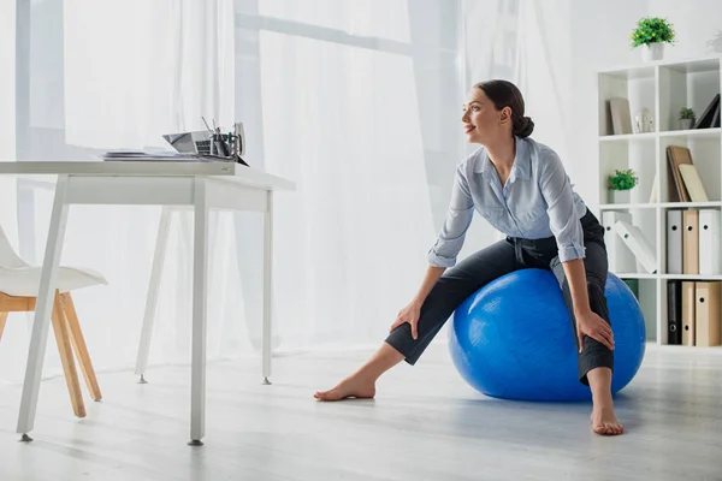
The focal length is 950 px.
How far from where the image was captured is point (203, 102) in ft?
12.9

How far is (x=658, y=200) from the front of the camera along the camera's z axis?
175 inches

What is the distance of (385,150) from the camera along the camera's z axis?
470 centimetres

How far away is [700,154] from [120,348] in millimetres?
2889

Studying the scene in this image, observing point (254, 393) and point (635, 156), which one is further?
point (635, 156)

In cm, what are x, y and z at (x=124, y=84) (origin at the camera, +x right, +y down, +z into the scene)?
(-92, -61, 369)

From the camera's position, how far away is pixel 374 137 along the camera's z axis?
465 centimetres

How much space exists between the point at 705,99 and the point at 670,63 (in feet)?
0.95

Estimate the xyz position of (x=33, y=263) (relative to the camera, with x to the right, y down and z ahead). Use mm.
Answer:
(-1181, 84, 3408)

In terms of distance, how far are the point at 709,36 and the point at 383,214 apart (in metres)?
1.80

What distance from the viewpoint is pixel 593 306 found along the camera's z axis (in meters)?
2.57

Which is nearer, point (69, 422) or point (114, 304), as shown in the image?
point (69, 422)

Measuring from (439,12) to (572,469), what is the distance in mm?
3538

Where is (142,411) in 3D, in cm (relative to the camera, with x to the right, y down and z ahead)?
(-62, 49, 268)

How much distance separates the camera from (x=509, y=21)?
5.25 meters

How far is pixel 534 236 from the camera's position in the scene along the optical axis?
2822mm

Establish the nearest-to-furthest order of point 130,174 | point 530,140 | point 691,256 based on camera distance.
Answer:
1. point 130,174
2. point 530,140
3. point 691,256

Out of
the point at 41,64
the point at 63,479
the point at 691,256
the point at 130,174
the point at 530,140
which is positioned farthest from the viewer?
the point at 691,256

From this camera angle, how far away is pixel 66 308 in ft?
9.04

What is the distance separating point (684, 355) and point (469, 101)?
1921mm

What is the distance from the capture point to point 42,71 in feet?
11.3

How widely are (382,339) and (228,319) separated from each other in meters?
0.92

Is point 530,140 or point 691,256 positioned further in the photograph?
point 691,256
